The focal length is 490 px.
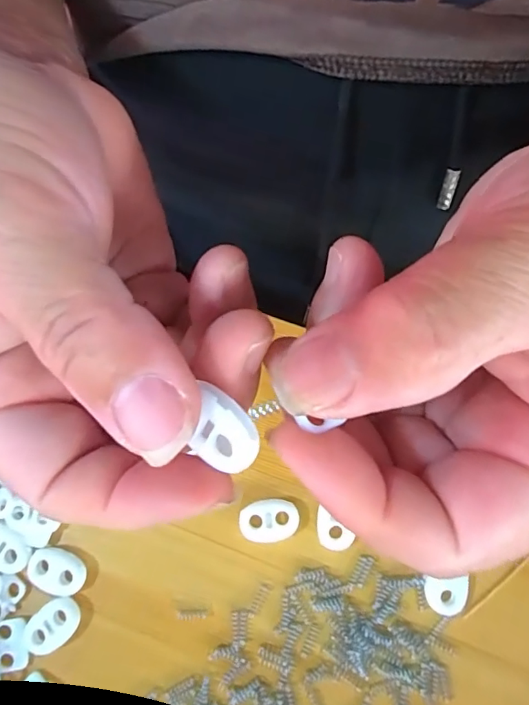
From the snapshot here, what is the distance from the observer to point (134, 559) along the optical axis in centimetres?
19.1

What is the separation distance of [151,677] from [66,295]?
6.31 inches

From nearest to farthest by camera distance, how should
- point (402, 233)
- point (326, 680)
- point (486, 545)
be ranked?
1. point (486, 545)
2. point (326, 680)
3. point (402, 233)

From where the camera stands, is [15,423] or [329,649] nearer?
[15,423]

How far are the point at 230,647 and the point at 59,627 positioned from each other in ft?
0.212

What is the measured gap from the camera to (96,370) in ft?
0.302

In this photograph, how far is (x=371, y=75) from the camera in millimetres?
173

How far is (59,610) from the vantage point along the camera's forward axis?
7.26 inches

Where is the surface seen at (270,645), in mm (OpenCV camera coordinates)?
(2, 109, 181)

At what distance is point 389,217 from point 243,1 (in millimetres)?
103

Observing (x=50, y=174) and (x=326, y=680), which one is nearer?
(x=50, y=174)

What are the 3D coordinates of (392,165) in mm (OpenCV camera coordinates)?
(52, -77, 200)

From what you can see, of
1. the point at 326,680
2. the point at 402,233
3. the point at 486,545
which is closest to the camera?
the point at 486,545

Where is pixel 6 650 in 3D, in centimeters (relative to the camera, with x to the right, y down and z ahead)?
(-9.8, 11.3, 18.4)

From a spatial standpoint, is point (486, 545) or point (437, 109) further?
point (437, 109)

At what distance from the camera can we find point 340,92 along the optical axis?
17.8 centimetres

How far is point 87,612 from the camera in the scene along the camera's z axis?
0.188m

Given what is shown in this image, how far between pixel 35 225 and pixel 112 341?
26 mm

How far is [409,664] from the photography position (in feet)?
0.583

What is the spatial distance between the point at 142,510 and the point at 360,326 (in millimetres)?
58

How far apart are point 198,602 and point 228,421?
0.120m

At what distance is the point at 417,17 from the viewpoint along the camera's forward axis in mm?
168

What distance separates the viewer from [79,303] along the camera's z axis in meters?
0.091
